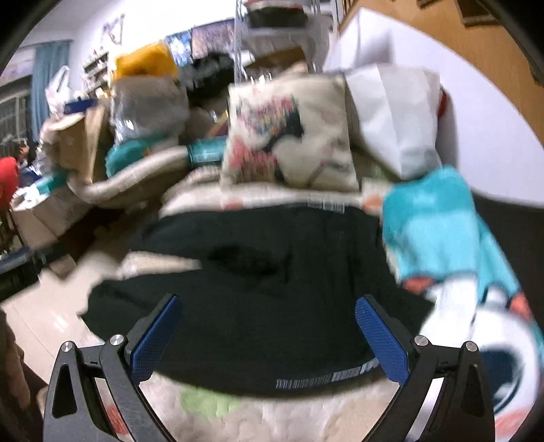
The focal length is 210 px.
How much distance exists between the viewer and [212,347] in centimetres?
22.4

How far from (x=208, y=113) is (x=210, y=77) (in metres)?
0.225

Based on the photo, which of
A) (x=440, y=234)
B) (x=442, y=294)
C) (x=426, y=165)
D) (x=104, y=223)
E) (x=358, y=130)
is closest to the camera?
(x=442, y=294)

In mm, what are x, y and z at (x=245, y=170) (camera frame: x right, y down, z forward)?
(-61, -164, 524)

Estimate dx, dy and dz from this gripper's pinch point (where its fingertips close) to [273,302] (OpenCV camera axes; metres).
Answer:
(0.006, 0.058, 0.145)

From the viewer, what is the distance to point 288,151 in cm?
48.1

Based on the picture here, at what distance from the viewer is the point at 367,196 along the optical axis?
19.22 inches

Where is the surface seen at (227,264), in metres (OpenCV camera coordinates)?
(-0.068, 0.050, 0.336)

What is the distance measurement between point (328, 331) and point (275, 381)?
89 mm

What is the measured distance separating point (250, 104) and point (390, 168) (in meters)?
0.434

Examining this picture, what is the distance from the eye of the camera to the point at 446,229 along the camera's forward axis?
0.723 feet

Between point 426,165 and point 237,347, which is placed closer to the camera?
point 237,347

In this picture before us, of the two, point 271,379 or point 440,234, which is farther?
point 440,234

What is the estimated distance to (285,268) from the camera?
0.318m

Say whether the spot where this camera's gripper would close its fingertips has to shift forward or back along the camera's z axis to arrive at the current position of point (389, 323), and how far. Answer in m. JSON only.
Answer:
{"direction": "back", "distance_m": 0.052}

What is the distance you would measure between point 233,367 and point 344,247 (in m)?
0.250

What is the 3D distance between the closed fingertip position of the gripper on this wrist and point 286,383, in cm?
14.2

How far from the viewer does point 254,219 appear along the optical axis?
42.9cm

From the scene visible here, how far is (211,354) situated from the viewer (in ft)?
0.710

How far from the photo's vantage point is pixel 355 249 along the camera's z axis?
1.093 feet

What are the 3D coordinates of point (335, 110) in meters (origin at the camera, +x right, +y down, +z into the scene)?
(0.180, -0.334, 0.474)

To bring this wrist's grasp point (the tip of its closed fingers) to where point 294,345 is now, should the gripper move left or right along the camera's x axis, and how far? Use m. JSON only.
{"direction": "right", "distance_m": 0.029}

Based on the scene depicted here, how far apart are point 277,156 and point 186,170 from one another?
13.07 inches

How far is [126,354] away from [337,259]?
304 millimetres

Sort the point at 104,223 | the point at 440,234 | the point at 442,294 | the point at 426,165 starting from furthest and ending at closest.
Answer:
the point at 104,223, the point at 426,165, the point at 440,234, the point at 442,294

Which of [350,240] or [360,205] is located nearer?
[350,240]

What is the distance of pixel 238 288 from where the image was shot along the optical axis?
29.8cm
